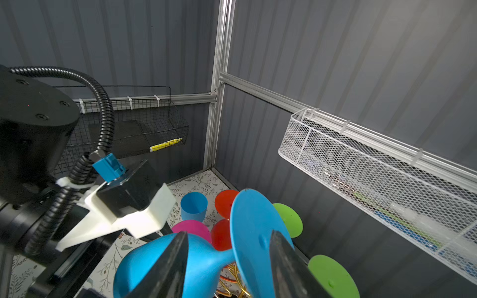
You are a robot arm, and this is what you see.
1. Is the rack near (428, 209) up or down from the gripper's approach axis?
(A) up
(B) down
B
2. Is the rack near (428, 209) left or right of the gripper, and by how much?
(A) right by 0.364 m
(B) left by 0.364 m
A
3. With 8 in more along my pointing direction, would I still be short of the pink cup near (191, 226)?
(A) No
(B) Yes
A
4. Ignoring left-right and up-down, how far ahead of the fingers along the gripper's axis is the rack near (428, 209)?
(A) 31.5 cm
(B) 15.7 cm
B
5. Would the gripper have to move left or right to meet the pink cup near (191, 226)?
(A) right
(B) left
B
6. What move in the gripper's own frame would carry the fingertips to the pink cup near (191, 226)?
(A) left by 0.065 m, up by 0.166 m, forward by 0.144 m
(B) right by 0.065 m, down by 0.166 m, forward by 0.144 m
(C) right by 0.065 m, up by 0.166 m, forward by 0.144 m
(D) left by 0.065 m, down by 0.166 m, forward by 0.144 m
D
